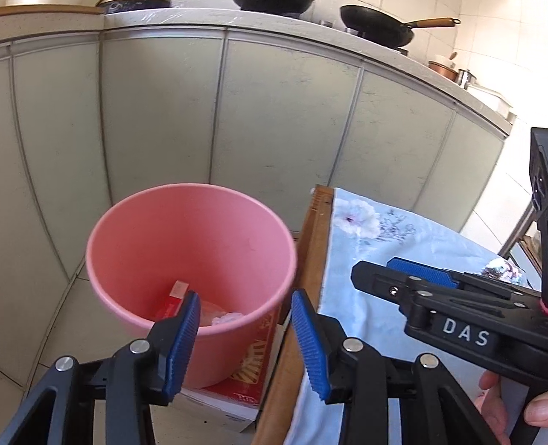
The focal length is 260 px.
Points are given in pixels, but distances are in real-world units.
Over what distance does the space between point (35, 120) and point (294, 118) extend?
2.258ft

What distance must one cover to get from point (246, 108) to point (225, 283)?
0.518m

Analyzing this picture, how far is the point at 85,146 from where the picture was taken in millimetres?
603

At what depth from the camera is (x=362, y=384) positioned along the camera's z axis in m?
0.061

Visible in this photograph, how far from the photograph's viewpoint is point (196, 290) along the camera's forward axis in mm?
430

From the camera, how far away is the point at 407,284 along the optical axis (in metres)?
0.123

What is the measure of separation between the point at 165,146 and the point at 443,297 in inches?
32.57

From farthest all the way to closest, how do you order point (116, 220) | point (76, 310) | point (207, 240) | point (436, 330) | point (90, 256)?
point (76, 310) → point (207, 240) → point (116, 220) → point (90, 256) → point (436, 330)

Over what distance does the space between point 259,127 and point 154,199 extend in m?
0.510

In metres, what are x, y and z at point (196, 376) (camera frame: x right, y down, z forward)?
(-0.094, 0.196, 0.283)

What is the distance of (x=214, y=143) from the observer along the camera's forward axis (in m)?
0.768

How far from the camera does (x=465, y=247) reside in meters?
0.378

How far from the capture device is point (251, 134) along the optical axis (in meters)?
0.758

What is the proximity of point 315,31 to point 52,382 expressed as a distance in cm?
78.9

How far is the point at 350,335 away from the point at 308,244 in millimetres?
134

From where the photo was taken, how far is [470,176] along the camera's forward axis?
0.877 metres

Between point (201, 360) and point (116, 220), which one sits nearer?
point (201, 360)

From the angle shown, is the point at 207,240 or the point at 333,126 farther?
the point at 333,126

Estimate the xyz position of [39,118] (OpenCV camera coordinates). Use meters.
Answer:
(-0.504, -0.239, 0.369)

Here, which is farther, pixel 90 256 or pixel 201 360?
pixel 201 360

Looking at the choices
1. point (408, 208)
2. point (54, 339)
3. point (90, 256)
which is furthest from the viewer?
point (408, 208)

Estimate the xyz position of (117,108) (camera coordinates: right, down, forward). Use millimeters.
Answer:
(-474, -362, 655)

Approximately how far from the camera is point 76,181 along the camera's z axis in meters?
0.589
